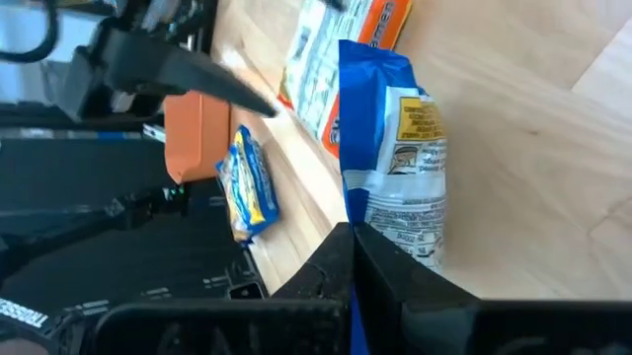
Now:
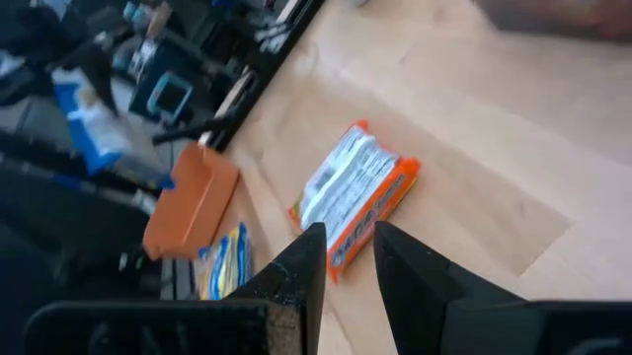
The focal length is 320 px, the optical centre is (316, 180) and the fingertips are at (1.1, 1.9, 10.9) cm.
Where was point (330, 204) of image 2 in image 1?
[314, 73]
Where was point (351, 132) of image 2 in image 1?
out of view
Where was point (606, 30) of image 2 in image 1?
out of view
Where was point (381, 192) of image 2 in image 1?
[368, 35]
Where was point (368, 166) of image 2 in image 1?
[345, 6]
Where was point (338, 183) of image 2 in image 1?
[317, 42]
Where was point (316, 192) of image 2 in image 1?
[298, 63]
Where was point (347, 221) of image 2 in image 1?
[334, 89]
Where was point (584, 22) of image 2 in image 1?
out of view
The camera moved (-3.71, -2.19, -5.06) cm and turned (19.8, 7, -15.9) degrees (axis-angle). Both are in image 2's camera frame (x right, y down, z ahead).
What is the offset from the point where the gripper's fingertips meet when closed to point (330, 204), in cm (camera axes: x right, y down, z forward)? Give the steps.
Same point in image 1: (314, 73)
Lens distortion: small
Corrected for the turn = (314, 73) rotated by (-19.8, -7, 15.9) degrees = (289, 184)
Shift in x = 289 − 330 = -41 px
Pixels from centre = 289 − 316 = -27 px
Depth = (focal length × move right − pixels from centre × move ahead) / shift = (320 × (-3.71) − (-27) × (-5.06)) / (-41) = (-1187.2 − 136.62) / (-41) = -1323.82 / (-41) = 32.3 cm
Right of the camera = (x − centre x) × depth / focal length = (330 − 316) × 32.3 / 320 = 1.4 cm
Down from the camera = (y − centre y) × depth / focal length = (204 − 180) × 32.3 / 320 = 2.4 cm
From the fingertips = (right, down, depth) − fingertips = (1.4, 2.4, 32.3) − (1.1, 1.9, 10.9) = (0.3, 0.5, 21.4) cm
Between the fingers? no
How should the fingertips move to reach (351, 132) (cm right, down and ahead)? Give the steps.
Same point in image 1: out of view, so can't triangulate
Estimated depth ≈ 35.6 cm
Right of the camera = (x − centre x) × depth / focal length = (351 − 316) × 35.6 / 320 = 3.9 cm
Down from the camera = (y − centre y) × depth / focal length = (132 − 180) × 35.6 / 320 = -5.3 cm
From the fingertips = (right, down, depth) − fingertips = (3.9, -5.3, 35.6) − (1.1, 1.9, 10.9) = (2.8, -7.2, 24.7) cm
Between the fingers? no
